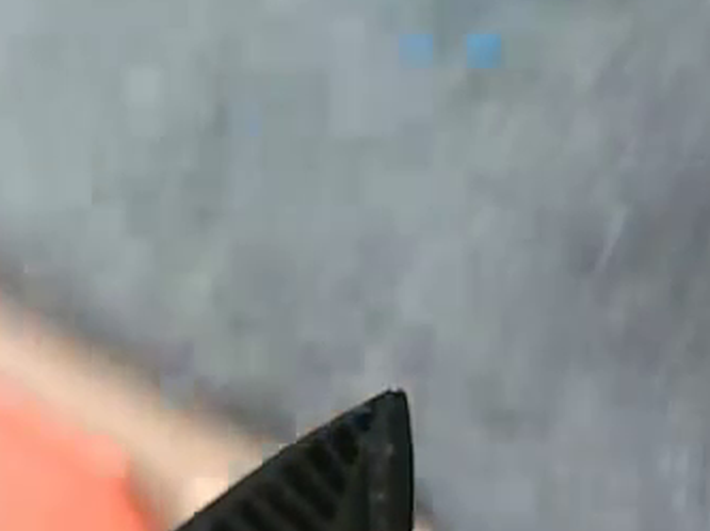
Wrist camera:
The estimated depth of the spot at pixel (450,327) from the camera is 7 inches.
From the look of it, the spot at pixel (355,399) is 7 inches from the camera.
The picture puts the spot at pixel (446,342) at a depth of 7 inches.
